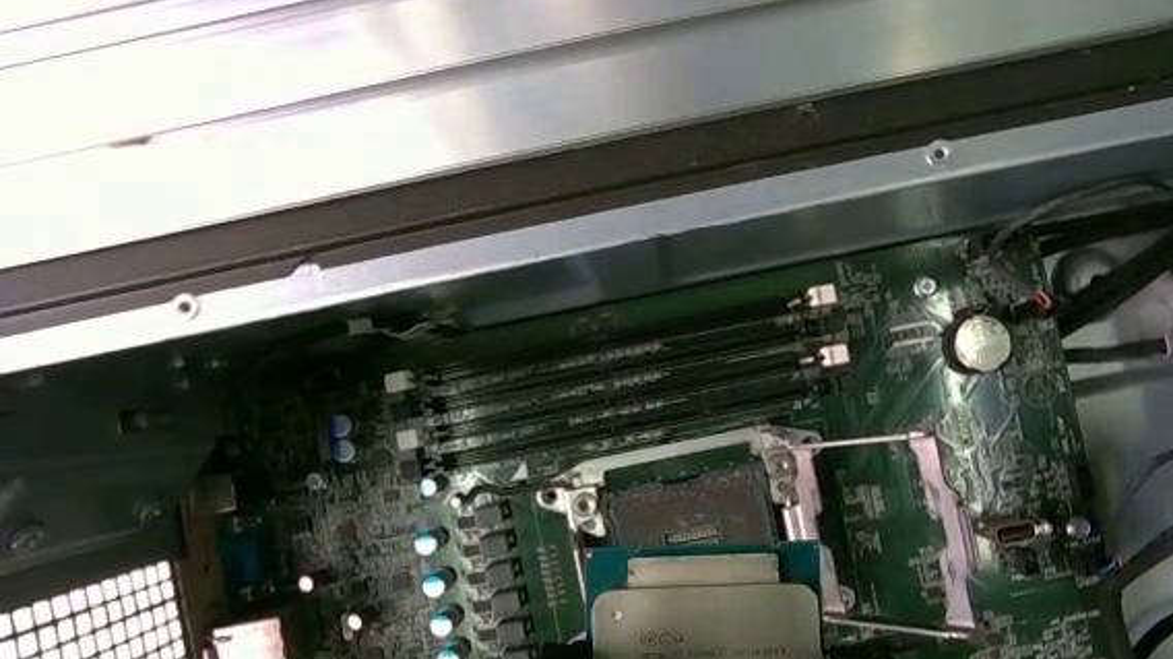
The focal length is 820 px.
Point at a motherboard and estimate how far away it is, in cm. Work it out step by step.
Position in the image: (864, 403)
Edges: (230, 611), (1091, 490)
Apparent size = sqrt((1091 - 230)**2 + (611 - 490)**2) = 869 px
True size ~ 30.1 cm
Depth = focal length * true size / apparent size = 820 * 30.1 / 869 = 28.4 cm
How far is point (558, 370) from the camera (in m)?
0.292
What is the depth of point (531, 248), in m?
0.145
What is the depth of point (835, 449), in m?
0.291
